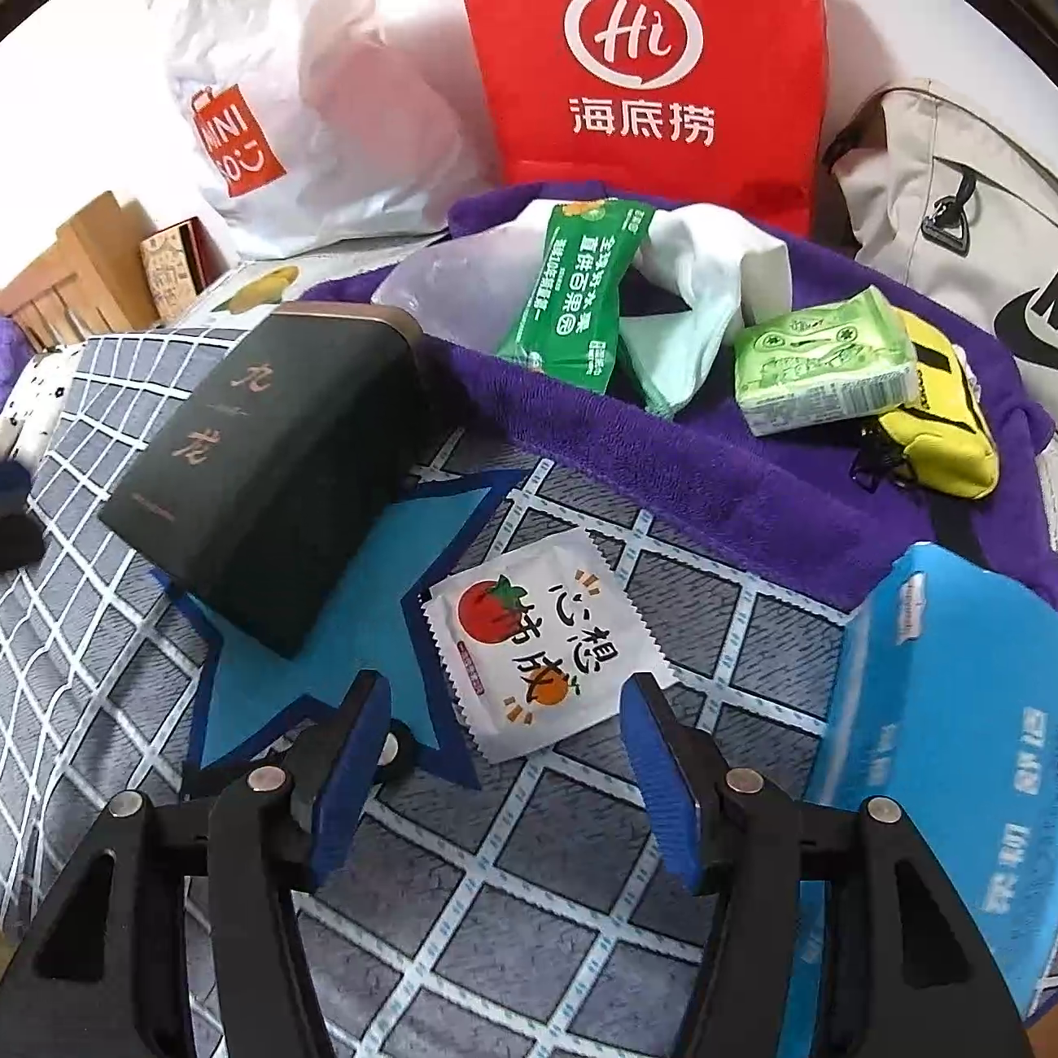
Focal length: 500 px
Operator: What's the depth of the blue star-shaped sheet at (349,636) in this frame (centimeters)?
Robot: 16.8 cm
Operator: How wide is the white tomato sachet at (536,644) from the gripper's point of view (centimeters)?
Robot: 6.2 cm
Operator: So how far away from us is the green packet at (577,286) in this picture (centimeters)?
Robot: 19.4 cm
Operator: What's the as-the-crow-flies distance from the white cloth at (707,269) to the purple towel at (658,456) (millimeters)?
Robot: 85 mm
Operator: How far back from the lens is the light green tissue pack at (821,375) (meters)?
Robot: 0.146 m
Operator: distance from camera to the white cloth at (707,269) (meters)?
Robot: 0.160 m
